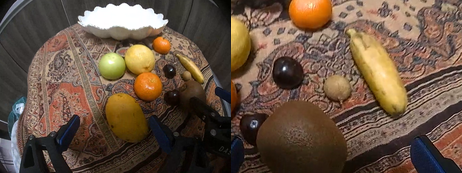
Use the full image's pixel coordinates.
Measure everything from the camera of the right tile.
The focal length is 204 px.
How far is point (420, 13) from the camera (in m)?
0.240
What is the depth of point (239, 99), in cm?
17.9
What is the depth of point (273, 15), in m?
0.234
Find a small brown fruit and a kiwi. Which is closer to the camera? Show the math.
Small brown fruit: at (337, 87), depth ~ 16.7 cm
Kiwi: at (302, 144), depth ~ 11.7 cm
Compare the depths: 11.7 < 16.7
Closer to the camera: kiwi
